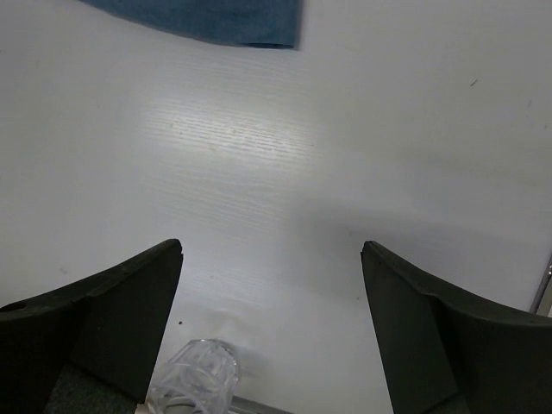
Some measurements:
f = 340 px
[request] Is the spot at pixel (475, 67) farther from the camera than the spot at pixel (77, 26)?
[reply] no
[request] Tell me the distance from the viewpoint to the spot at pixel (128, 80). Answer in cm. Answer in a sentence.
[reply] The spot at pixel (128, 80) is at a depth of 31.8cm.
[request] I need to know which is nearer the camera, the spot at pixel (47, 252) or the spot at pixel (156, 18). Answer in a sentence.
[reply] In the depth comparison of the spot at pixel (47, 252) and the spot at pixel (156, 18), the closer one is the spot at pixel (156, 18).
[request] Compute the depth of the spot at pixel (203, 137) in camera coordinates. Answer in cm. Answer in a sentence.
[reply] The distance from the camera to the spot at pixel (203, 137) comes out to 31.5cm.
